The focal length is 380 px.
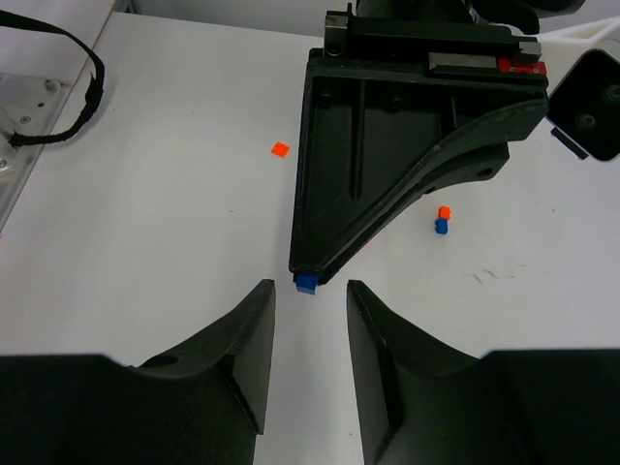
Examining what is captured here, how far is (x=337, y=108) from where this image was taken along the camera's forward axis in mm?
160

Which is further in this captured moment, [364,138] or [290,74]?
[290,74]

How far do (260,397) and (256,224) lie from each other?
0.283 meters

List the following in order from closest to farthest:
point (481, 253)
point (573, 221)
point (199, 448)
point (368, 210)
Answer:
point (199, 448) < point (368, 210) < point (481, 253) < point (573, 221)

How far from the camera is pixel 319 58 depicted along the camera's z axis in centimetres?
15.4

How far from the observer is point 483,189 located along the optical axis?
1.454ft

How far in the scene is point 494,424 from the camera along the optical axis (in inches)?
1.51

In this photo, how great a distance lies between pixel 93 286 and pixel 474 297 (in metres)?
0.357

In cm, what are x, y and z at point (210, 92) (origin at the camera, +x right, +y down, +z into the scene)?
(-13.1, -17.9, 46.8)

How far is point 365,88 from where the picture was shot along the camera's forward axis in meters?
0.153

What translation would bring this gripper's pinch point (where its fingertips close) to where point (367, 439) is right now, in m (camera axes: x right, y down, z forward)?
(0.017, 0.034, -0.045)

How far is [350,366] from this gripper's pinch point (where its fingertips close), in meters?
0.206

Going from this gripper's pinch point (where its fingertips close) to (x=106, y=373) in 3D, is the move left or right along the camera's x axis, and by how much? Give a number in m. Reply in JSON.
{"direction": "left", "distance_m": 0.018}

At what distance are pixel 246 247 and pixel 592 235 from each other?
15.19 inches

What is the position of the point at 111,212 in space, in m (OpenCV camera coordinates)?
(-0.203, -0.024, 0.375)

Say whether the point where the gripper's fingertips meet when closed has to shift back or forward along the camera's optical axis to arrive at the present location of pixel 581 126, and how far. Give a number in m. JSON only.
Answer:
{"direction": "forward", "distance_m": 0.032}

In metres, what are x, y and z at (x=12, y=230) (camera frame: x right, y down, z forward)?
(-0.287, -0.007, 0.355)

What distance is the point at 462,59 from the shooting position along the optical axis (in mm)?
153

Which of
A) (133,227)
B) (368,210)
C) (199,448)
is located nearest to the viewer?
(199,448)

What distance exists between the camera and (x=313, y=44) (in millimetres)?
535

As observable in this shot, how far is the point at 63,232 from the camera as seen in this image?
35.9 cm

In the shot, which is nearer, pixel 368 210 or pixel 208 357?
pixel 208 357

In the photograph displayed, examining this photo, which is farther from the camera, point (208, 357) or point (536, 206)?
point (536, 206)

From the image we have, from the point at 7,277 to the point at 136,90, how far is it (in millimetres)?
252

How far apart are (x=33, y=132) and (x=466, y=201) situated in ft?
1.554

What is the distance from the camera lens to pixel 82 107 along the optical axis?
431mm

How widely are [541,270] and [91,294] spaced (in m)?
0.441
